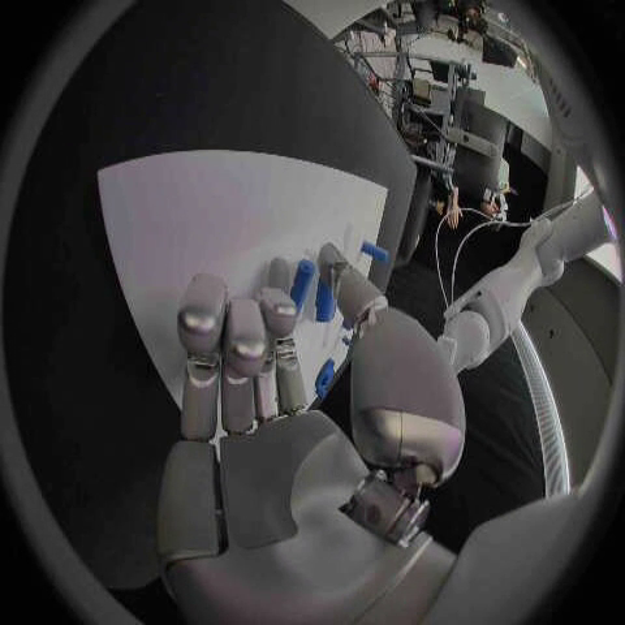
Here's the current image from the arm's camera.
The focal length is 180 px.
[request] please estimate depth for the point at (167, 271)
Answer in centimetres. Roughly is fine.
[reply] The point at (167, 271) sits about 8 centimetres away.
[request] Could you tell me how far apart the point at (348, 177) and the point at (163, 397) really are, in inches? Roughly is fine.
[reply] They're about 10 inches apart.
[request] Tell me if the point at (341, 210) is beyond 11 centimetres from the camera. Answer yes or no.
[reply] Yes.
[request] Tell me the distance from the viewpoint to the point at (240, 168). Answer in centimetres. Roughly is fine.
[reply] It's about 9 centimetres away.
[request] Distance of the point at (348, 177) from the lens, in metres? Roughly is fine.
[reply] Looks like 0.18 metres.
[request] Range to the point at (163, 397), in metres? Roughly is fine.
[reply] The point at (163, 397) sits about 0.10 metres away.
